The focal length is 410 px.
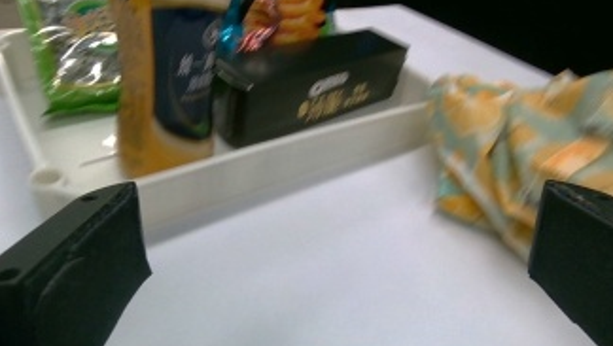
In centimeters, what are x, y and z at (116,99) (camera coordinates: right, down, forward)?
(-14.3, -5.5, 30.3)

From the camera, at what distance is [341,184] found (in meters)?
0.29

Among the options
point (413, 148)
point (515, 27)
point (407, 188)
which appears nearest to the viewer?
point (407, 188)

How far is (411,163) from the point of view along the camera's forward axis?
329 millimetres

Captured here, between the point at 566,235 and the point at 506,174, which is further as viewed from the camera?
the point at 506,174

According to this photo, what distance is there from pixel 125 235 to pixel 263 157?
16.9 cm

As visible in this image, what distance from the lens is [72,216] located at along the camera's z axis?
2.92 inches

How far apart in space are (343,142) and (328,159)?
16 millimetres

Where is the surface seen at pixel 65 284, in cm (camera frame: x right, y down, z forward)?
(-3.8, 1.8, 6.4)

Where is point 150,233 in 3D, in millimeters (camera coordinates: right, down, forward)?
(-88, 34, 228)

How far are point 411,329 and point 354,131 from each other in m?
0.14

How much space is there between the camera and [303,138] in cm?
26.2

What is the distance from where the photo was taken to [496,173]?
25.5cm

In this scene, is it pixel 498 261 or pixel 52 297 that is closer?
pixel 52 297

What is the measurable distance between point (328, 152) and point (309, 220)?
0.05m

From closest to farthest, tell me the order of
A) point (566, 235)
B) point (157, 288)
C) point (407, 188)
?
point (566, 235), point (157, 288), point (407, 188)

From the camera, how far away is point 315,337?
19.8cm

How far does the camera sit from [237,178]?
24.8 centimetres

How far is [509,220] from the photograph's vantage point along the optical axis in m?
0.25

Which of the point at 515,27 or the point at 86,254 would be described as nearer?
the point at 86,254

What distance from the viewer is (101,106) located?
29.6 cm

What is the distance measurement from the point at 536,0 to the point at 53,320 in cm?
139.6

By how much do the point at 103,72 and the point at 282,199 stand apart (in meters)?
0.17
